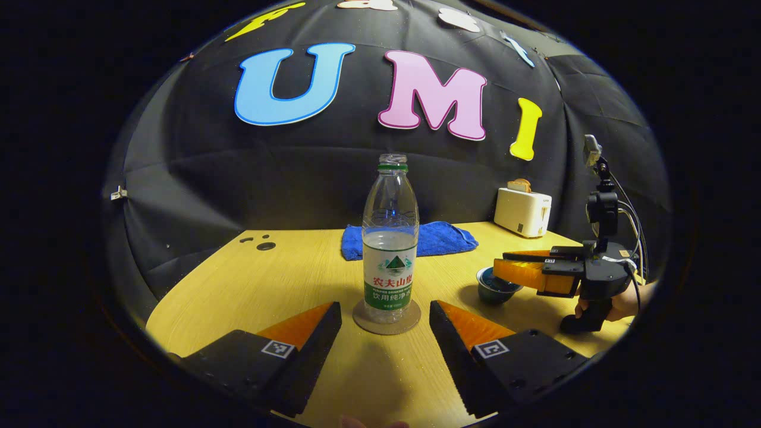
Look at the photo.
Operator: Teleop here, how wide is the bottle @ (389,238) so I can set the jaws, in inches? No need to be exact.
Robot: Around 2 inches
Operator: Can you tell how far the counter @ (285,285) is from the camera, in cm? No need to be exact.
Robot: Around 28 centimeters
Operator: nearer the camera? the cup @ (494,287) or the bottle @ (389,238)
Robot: The bottle
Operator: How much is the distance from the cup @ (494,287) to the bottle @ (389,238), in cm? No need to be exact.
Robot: Around 18 centimeters
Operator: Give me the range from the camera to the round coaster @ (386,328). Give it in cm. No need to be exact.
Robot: Around 21 centimeters
